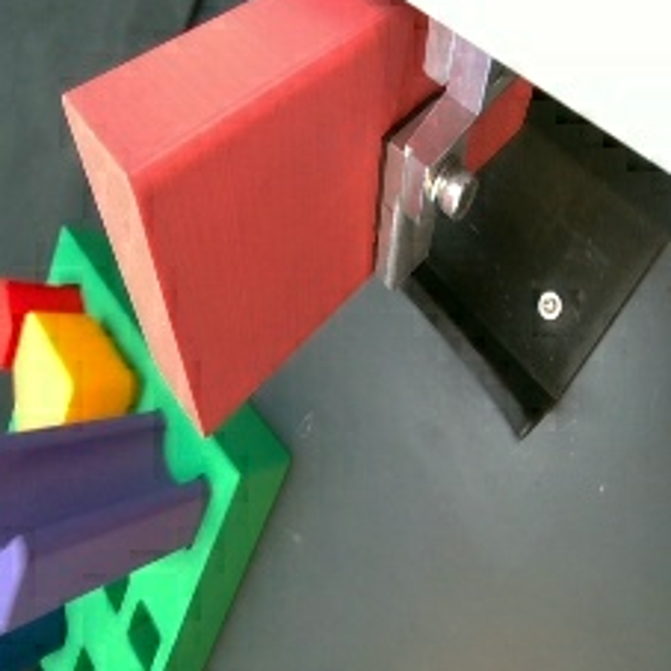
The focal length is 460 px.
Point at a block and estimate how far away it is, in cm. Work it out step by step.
Position in the image: (69, 370)
Edges: (13, 370), (131, 370)
Size in the image = 131 - 13 = 118 px
Real size ≈ 7.4 cm
Distance from the camera = focal length * real size / size in the image = 460 * 7.4 / 118 = 28.8 cm
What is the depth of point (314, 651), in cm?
28.7
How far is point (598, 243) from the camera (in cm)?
20.6
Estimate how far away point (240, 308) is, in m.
0.108
